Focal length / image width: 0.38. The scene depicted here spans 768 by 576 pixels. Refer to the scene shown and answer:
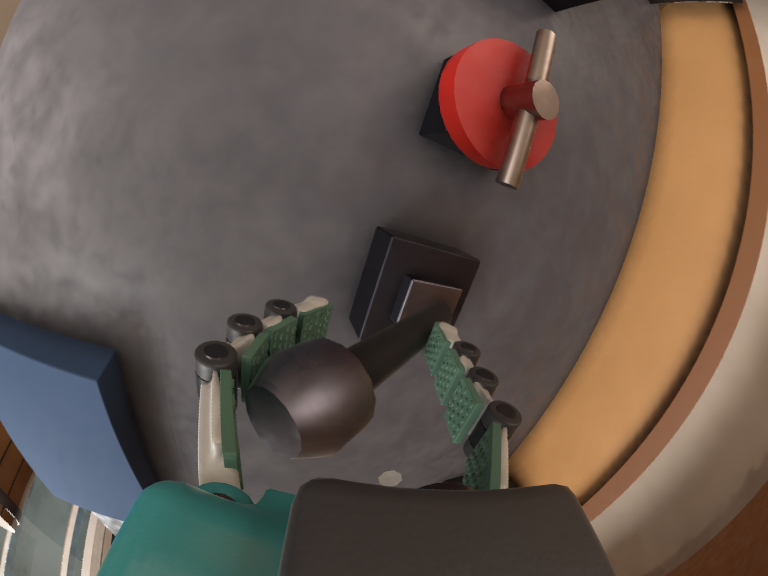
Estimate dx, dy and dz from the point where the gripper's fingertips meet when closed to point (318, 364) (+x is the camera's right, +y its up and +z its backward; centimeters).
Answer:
(-1.1, 0.2, 6.4)

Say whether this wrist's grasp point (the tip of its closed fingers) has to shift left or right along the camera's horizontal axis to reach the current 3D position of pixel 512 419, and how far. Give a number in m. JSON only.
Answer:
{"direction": "right", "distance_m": 0.054}

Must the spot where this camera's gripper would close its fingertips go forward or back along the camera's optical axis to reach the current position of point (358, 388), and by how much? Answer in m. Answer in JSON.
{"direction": "back", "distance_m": 0.060}

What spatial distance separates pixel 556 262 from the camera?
0.34 m

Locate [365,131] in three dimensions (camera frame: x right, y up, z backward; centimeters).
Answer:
(-1.5, 12.3, -20.4)

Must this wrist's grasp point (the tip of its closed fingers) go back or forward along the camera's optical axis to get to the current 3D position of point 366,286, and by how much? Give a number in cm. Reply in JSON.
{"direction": "forward", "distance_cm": 8.9}

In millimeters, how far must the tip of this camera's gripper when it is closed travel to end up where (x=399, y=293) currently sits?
84

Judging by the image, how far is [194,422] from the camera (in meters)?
0.26

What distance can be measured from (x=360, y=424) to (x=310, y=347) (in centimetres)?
3.0

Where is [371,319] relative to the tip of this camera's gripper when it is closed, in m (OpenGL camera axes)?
(-0.001, 0.000, -0.083)

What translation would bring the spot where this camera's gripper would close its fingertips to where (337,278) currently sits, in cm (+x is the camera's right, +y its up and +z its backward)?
(-3.2, 3.3, -10.0)

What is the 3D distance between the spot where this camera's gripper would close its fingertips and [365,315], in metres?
0.08

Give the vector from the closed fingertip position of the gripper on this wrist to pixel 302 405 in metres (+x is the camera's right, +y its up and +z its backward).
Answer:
(-0.014, -0.008, 0.074)

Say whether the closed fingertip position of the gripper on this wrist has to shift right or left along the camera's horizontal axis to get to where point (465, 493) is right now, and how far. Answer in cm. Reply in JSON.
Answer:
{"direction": "right", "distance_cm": 1.6}

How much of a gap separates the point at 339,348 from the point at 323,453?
35 millimetres

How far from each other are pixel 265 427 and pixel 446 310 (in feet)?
0.49

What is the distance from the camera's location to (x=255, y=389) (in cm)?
7.8

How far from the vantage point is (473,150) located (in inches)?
6.90

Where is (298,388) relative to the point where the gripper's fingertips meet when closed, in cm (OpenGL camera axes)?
(-1.6, -0.4, 7.1)

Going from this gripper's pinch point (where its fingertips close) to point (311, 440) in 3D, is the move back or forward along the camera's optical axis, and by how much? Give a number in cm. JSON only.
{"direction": "back", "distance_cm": 7.4}
